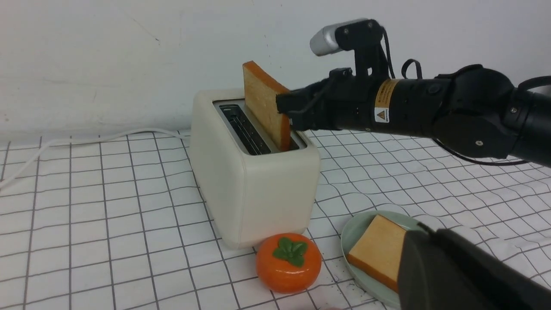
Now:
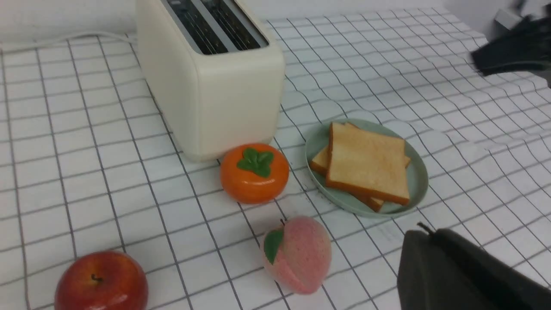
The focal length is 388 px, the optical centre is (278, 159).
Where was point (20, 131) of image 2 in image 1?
[79, 216]
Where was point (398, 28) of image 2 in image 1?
hidden
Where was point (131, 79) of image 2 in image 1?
[180, 171]
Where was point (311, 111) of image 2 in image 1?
[342, 203]
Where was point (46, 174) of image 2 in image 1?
[97, 255]
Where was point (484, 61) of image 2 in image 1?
moved
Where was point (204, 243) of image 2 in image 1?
out of view
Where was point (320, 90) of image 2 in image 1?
[351, 183]
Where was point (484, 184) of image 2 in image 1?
hidden
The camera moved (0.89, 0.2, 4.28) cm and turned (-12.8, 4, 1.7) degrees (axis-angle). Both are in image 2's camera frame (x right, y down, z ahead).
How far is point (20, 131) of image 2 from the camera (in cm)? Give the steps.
Same point in image 1: (79, 216)
Lens distortion: small
Corrected for the turn = (79, 216) rotated by (12.8, -4, -1.7) degrees = (46, 136)
Parallax in x = 46 - 20 = 26 px
Pixels from centre = 46 - 278 = -232 px
Depth = (focal length * move right - pixels from centre * move ahead) / parallax = (388 * 0.89 - (-232) * 4.28) / 26 = (345.32 - (-992.96)) / 26 = 1338.28 / 26 = 51.5 cm
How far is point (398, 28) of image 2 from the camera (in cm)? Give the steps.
Same point in image 1: hidden, so can't triangulate
Estimated depth ~ 95.1 cm
